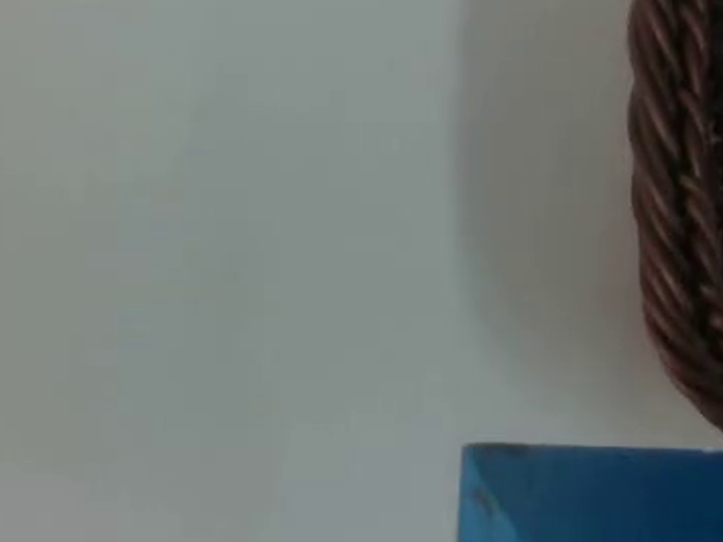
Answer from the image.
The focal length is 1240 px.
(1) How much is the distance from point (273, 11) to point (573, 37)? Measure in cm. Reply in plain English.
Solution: It comes to 8.3 centimeters.
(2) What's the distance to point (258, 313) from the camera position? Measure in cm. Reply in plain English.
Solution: Around 31.9 centimeters.
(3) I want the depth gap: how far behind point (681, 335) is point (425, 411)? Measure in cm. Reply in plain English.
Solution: Estimated 6.0 centimeters.
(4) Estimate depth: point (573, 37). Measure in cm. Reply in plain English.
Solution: 35.6 centimeters.
